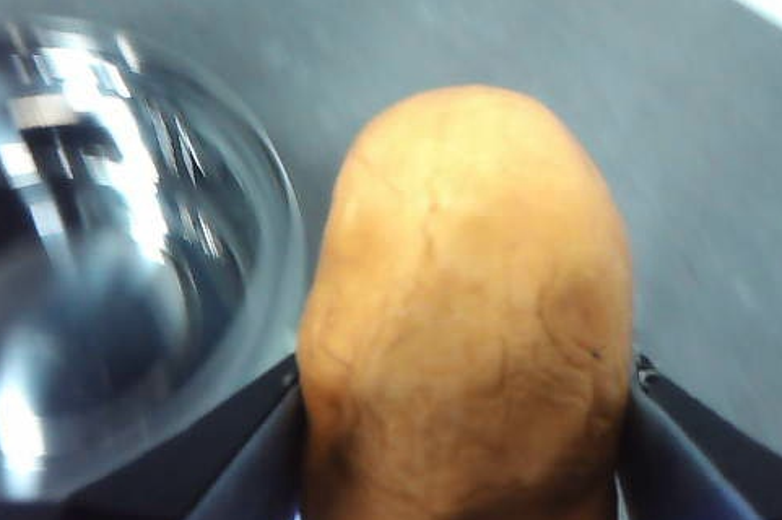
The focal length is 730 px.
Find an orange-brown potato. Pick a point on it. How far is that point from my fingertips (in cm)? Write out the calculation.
Where the fingertips would meet: at (462, 368), depth ≈ 13.4 cm
Orange-brown potato: at (467, 330), depth ≈ 9.2 cm
Ahead = object depth − fingertip depth = 9.2 − 13.4 = -4.2 cm
Right of the fingertips ≈ 0.1 cm
Down from the fingertips ≈ -1.3 cm
Distance = √(ahead² + right² + down²) = √((-4.2)² + 0.1² + (-1.3)²) = 4.4 cm
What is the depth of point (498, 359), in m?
0.091
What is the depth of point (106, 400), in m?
0.375
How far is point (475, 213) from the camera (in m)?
0.096
